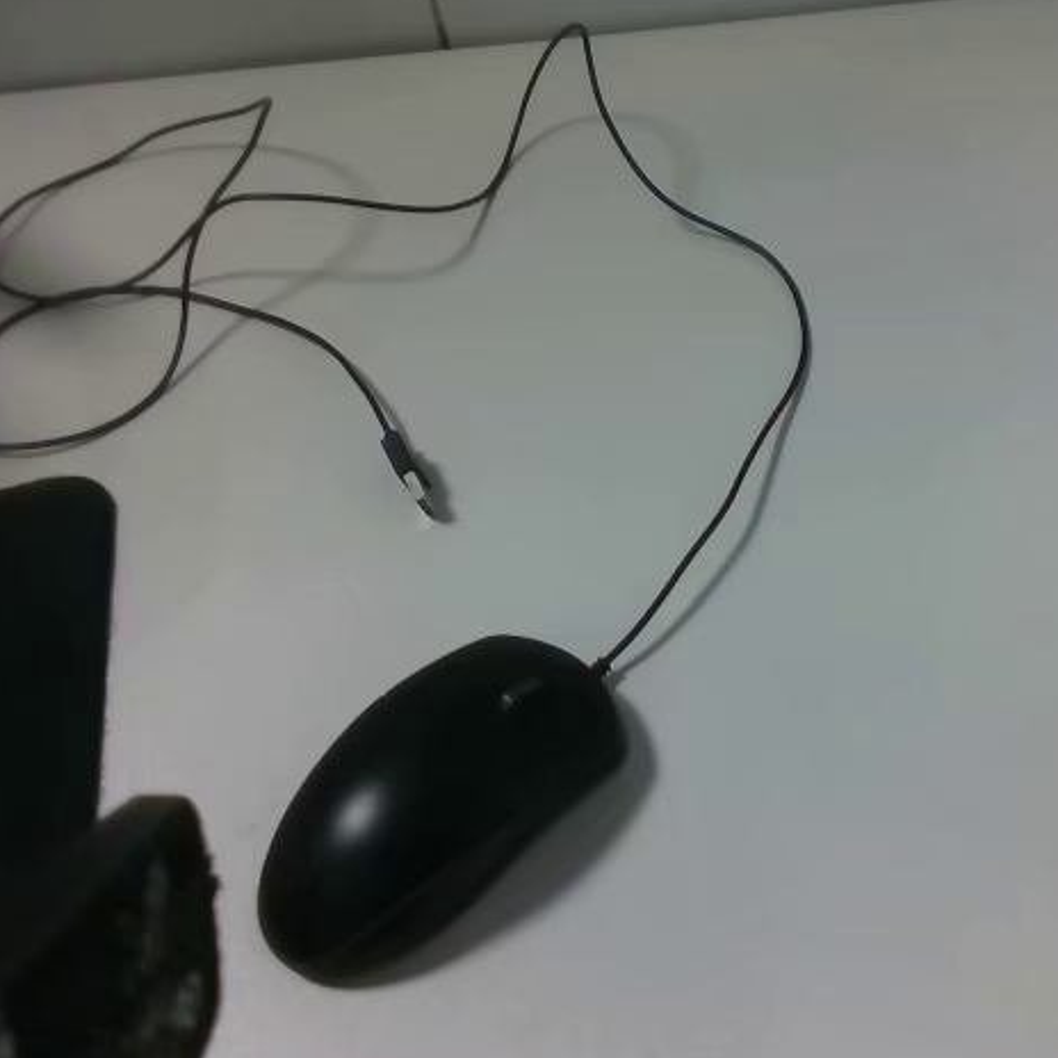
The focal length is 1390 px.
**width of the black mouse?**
Just about 5.8 cm.

